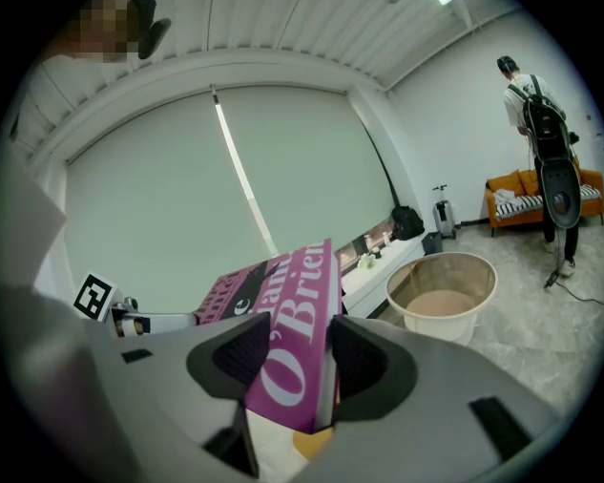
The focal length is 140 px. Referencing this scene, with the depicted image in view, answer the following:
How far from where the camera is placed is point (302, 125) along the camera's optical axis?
3.755 ft

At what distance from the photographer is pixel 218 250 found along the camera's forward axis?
2.767 ft

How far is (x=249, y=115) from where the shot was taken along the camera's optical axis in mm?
955

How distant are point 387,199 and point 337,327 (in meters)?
1.929

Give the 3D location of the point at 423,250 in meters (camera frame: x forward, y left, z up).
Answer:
(1.456, -1.495, -0.108)

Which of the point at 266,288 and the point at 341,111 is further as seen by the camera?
the point at 341,111

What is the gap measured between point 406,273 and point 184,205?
1.528m

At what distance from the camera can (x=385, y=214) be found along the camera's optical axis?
5.046ft

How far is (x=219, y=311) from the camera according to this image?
0.136m

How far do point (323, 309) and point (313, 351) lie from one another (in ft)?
0.095

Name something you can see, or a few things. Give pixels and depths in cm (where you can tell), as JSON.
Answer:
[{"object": "book", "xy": [285, 317], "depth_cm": 10.1}, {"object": "person", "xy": [534, 114]}]

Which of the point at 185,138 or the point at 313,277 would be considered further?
the point at 185,138

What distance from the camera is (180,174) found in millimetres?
763

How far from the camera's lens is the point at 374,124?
4.764 ft

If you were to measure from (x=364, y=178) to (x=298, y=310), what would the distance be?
164.3cm

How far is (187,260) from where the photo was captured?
763 millimetres

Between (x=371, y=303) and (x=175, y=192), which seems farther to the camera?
(x=371, y=303)

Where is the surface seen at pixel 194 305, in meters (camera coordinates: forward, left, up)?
(0.752, 0.694, -0.412)
